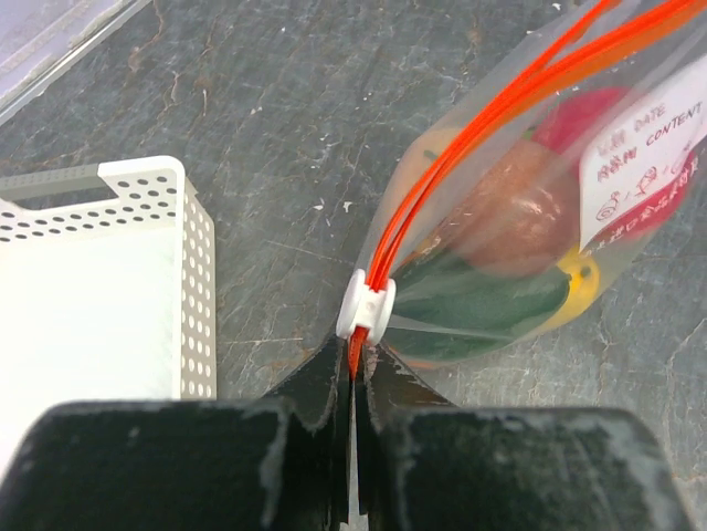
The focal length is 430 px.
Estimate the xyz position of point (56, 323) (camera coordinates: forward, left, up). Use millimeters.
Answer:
(354, 252, -49)

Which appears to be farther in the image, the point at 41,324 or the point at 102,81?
the point at 102,81

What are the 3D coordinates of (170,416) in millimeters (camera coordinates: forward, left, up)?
(33, 15, -12)

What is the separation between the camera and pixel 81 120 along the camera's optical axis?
0.43 meters

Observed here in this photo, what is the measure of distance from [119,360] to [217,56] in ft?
1.04

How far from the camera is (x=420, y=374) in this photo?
32.4 centimetres

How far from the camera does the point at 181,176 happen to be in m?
0.30

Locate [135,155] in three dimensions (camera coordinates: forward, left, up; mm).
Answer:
(414, 218, 106)

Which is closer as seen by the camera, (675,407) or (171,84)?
(675,407)

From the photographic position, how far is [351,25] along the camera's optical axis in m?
0.46

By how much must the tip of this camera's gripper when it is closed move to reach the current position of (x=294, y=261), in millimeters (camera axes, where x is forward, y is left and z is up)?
(215, 53, 22)

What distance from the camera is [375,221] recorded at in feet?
1.17

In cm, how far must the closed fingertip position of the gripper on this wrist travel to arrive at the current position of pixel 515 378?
21.7

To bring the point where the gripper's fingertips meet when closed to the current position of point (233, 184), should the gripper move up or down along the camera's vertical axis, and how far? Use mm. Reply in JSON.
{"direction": "up", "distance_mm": 93}

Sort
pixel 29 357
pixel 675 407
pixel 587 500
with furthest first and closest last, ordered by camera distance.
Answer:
pixel 29 357 → pixel 675 407 → pixel 587 500

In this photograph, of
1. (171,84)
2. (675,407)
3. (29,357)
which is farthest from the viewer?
(171,84)

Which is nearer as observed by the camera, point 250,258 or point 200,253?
point 200,253

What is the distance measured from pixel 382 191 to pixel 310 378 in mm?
307

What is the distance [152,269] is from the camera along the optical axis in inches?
14.40

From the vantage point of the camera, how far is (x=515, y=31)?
43.7 centimetres

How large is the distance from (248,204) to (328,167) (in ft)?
0.26

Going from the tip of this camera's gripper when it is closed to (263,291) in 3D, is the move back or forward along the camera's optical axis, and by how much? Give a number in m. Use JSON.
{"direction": "forward", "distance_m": 0.207}

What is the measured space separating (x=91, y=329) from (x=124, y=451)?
38.1 cm

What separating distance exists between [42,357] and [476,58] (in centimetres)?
47.5

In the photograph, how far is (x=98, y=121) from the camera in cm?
43.3

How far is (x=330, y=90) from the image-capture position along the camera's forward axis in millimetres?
426

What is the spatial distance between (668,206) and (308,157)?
287mm
